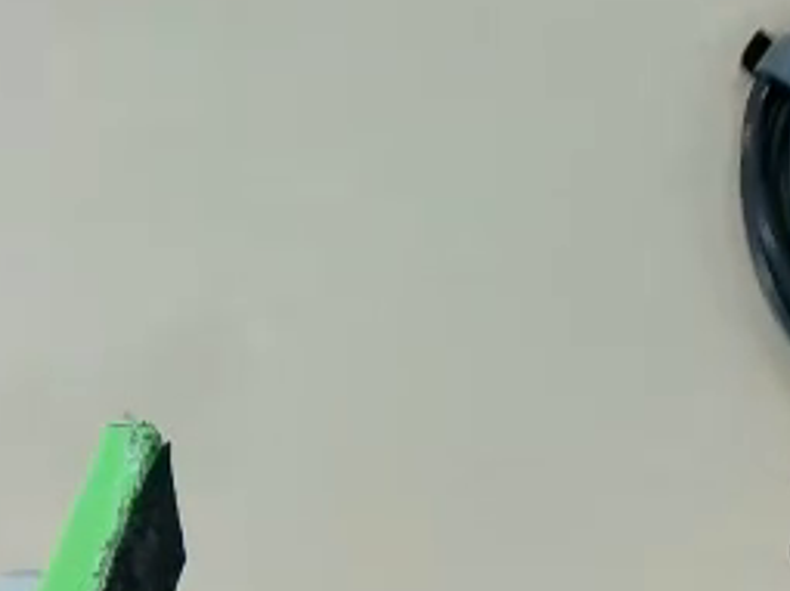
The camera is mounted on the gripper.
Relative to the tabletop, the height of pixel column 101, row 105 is 0 centimetres.
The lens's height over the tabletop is 32 centimetres.
